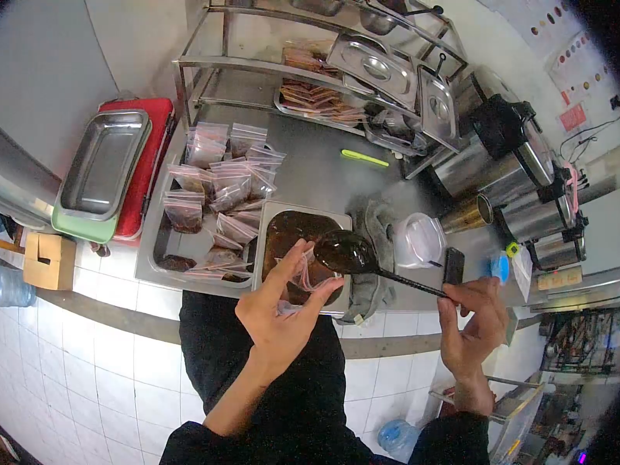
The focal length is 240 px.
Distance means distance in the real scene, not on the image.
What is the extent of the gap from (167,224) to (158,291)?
0.889m

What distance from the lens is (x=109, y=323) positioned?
0.910 m

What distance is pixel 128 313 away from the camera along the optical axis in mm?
953

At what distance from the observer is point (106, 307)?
2.987 ft

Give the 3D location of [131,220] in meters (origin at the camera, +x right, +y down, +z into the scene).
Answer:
(-0.355, -0.028, 0.380)

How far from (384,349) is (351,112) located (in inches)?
54.77

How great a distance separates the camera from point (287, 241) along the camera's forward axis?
0.374 meters

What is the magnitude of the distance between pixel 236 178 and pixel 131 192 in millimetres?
231

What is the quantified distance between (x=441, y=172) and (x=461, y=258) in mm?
251

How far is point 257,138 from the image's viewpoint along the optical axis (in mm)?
428

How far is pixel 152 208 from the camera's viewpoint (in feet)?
1.289

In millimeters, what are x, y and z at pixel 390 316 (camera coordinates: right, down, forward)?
(502, 504, 1326)

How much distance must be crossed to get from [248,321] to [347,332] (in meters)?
1.183

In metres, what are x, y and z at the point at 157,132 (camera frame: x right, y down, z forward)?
(-0.332, -0.229, 0.417)

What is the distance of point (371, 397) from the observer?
4.087ft

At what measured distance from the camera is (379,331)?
132.8 cm

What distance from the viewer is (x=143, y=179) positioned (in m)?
0.396
